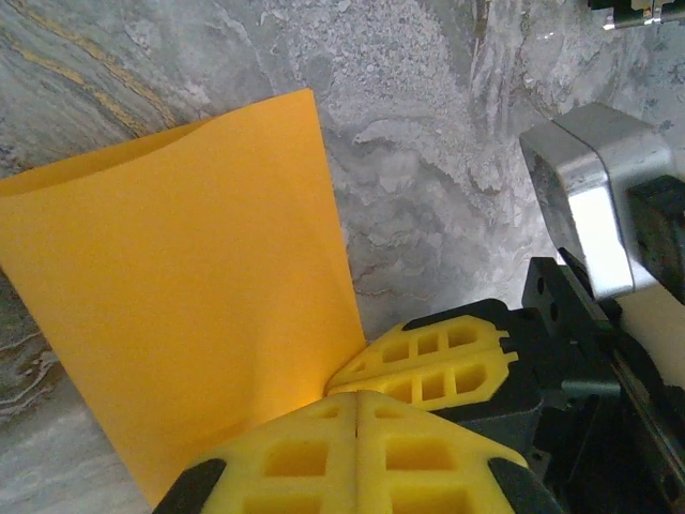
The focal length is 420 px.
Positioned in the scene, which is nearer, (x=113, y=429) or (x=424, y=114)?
(x=113, y=429)

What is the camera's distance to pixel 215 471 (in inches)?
2.37

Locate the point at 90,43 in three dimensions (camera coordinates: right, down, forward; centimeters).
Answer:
(-5.0, -4.2, 8.1)

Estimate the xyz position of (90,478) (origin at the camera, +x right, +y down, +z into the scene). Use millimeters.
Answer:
(-60, 51, 97)

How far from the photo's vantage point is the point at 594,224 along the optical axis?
99mm

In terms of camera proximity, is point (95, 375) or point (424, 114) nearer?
point (95, 375)

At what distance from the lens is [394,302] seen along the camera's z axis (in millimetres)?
175

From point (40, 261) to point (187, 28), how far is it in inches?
2.33

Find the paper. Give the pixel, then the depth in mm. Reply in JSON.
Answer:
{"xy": [183, 322], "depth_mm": 104}

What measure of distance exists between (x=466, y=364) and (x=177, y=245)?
0.299ft

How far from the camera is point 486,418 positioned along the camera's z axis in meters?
0.112

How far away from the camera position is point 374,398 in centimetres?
8.5

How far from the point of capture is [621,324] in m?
0.131

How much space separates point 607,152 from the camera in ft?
0.303

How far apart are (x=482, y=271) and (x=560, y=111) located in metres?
0.130

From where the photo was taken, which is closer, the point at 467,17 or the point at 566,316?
the point at 566,316

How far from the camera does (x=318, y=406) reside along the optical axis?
0.268 feet

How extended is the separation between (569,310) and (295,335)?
0.297ft
